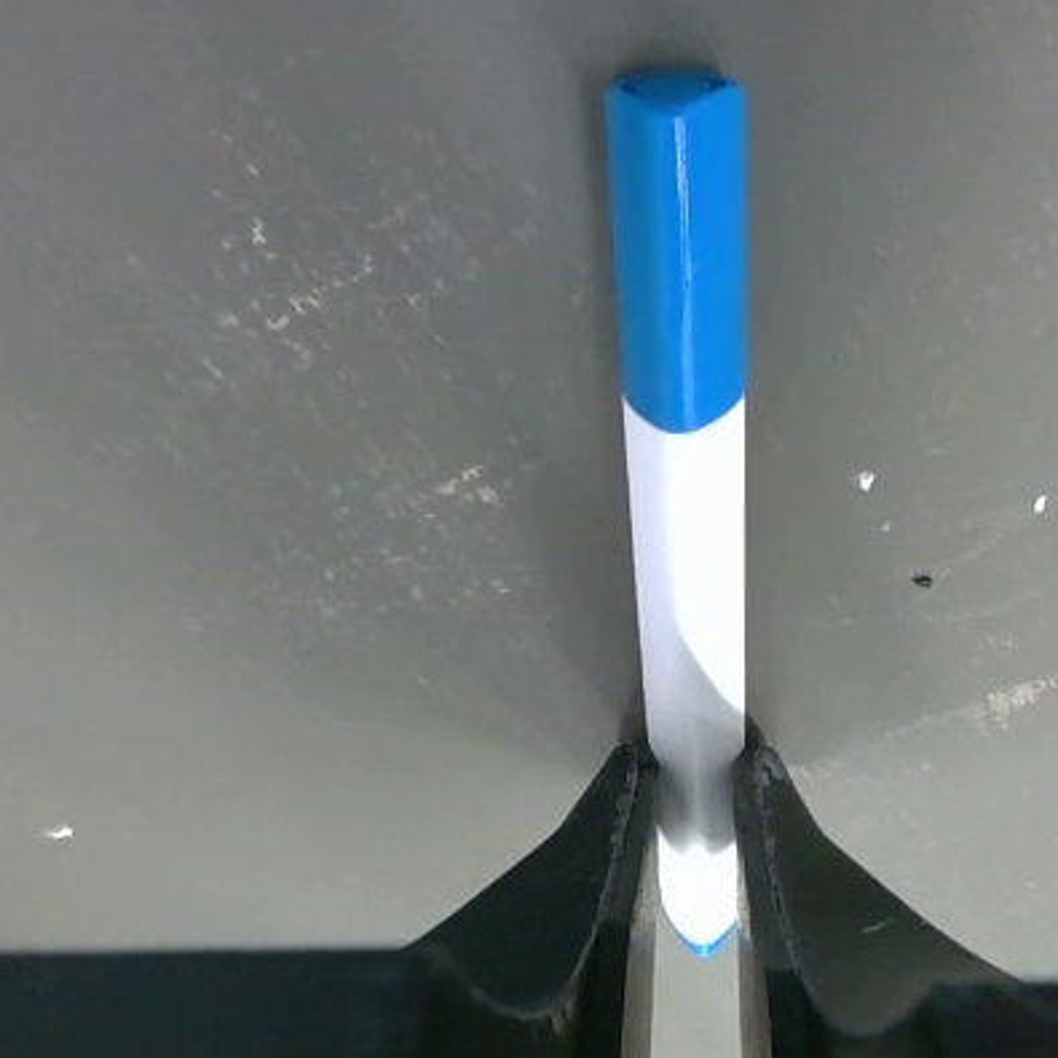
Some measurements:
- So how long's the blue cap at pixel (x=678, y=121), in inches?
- 1.3 in
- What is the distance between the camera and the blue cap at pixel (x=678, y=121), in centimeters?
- 8.6 cm
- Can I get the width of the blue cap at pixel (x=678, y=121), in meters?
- 0.012 m
